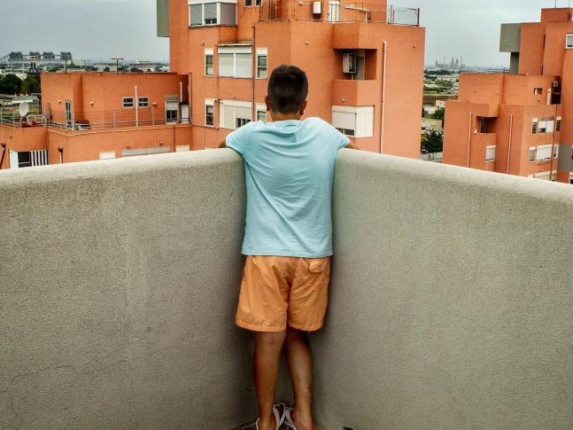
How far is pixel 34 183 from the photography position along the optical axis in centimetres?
245

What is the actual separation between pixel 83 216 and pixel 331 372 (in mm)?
1477

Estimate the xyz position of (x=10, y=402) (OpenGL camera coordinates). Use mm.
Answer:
(-1072, -724, -2507)

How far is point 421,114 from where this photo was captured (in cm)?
2776

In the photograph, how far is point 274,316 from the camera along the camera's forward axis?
3037 mm

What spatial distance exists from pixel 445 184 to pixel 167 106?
29.7m

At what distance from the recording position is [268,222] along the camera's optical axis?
299 centimetres

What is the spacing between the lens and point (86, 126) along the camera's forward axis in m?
28.7

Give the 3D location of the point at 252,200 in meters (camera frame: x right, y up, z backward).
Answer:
(-0.16, 0.07, -3.03)

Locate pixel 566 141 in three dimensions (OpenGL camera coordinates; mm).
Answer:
(18341, 4817, -41183)

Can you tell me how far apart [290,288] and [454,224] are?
0.91 metres

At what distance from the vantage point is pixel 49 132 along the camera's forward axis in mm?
27793

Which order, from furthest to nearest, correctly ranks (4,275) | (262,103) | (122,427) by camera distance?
(262,103), (122,427), (4,275)

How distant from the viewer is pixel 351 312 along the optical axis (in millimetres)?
3069

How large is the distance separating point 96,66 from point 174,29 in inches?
494

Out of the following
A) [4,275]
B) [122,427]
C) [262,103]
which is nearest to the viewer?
[4,275]

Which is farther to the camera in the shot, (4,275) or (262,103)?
(262,103)

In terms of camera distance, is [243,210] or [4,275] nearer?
[4,275]

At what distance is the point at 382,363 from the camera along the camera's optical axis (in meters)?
2.92

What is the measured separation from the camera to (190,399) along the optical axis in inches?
123

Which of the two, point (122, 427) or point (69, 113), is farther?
point (69, 113)

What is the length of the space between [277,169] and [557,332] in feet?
4.57

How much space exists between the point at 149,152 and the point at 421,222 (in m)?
26.0
